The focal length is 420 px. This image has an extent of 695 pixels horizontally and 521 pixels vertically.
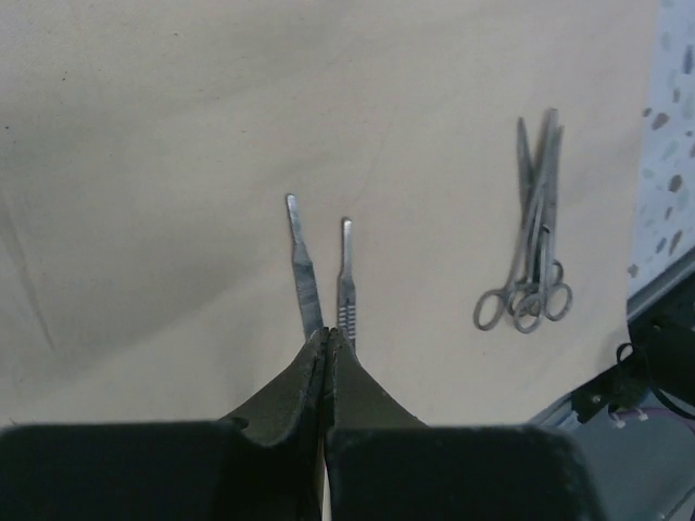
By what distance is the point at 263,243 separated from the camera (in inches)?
7.20

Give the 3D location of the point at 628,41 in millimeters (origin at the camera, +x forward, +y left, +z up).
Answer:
(260, -170, 138)

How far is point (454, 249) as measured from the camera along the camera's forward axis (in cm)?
24.3

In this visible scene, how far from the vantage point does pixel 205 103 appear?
0.15m

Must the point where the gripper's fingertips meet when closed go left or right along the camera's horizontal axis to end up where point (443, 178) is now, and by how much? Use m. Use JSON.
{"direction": "right", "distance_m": 0.055}

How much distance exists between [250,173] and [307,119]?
0.107 ft

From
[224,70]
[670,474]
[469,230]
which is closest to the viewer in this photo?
[224,70]

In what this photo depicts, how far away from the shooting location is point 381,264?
0.22 m

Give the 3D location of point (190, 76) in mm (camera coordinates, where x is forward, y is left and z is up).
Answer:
(147, 58, 66)

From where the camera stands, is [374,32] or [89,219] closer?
[89,219]

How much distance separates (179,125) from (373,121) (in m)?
0.08

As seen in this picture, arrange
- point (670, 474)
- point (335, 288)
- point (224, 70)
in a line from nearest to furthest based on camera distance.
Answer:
point (224, 70) < point (335, 288) < point (670, 474)

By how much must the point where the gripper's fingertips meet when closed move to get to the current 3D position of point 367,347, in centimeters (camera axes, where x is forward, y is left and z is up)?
(8.7, -1.5, -2.2)

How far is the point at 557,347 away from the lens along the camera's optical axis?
33.9cm

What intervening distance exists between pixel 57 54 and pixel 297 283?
0.12 metres

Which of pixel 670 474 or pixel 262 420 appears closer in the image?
pixel 262 420

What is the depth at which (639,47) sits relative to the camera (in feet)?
0.87

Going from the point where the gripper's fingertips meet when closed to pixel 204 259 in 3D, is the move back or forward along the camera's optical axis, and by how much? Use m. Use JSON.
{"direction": "forward", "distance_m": 0.024}

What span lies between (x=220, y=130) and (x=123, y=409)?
0.12 meters

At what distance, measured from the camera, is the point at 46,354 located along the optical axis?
154 mm

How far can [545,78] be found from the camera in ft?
0.77

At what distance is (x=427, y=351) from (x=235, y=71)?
0.612ft

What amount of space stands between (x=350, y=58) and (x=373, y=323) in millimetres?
131

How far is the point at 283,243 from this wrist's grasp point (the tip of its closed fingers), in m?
0.06

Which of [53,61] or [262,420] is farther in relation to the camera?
[53,61]

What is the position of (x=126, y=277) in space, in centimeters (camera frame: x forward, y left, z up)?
(15.9, 8.6, -0.5)

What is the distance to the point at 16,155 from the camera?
0.13 metres
